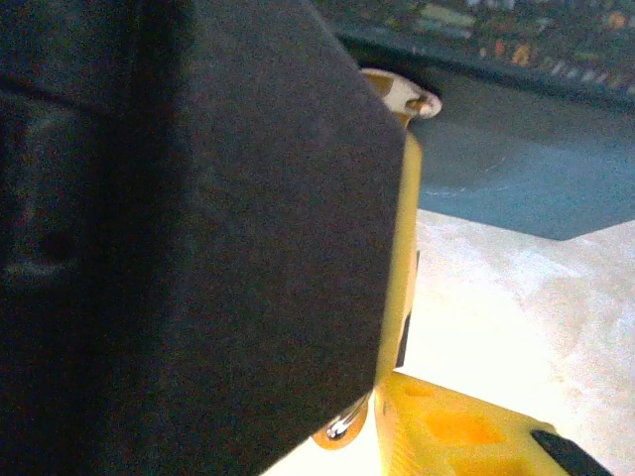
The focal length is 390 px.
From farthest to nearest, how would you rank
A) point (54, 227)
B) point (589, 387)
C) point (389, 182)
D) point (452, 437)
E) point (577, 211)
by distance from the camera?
point (589, 387) > point (577, 211) > point (452, 437) > point (389, 182) > point (54, 227)

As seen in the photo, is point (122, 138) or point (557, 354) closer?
point (122, 138)

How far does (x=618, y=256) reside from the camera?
13.1 cm

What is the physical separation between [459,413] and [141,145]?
69 millimetres

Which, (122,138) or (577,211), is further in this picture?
(577,211)

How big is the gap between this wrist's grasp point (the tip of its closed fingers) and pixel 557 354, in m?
0.08

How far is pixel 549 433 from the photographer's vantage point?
0.205 feet

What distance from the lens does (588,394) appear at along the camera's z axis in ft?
0.40

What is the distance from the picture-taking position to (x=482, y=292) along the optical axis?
0.416ft

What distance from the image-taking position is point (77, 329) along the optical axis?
35 millimetres

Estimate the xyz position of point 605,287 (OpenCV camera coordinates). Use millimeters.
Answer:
(96, 15, 129)

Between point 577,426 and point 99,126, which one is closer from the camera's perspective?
point 99,126

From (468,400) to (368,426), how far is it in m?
0.05

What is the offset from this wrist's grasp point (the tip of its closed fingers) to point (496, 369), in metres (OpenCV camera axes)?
(0.056, 0.005, 0.029)

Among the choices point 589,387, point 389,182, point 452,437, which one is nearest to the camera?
point 389,182

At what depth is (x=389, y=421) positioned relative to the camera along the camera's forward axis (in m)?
0.08

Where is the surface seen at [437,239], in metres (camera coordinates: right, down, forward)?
(0.040, -0.001, 0.129)

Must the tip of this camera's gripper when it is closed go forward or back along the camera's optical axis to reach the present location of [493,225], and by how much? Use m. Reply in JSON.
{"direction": "forward", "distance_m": 0.036}

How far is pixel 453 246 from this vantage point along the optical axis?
0.424 ft

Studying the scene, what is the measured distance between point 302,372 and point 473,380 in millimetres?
96

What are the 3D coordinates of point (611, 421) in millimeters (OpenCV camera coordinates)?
(92, 56, 121)

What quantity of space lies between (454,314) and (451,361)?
0.01 metres

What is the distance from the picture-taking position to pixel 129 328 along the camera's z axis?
0.03 meters

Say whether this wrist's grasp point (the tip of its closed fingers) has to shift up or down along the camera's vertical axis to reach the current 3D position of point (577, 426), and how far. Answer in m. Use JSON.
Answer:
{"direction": "down", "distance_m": 0.022}

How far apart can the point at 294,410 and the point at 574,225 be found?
105mm

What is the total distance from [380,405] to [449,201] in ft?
0.20

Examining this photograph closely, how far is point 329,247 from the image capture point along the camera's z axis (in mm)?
46
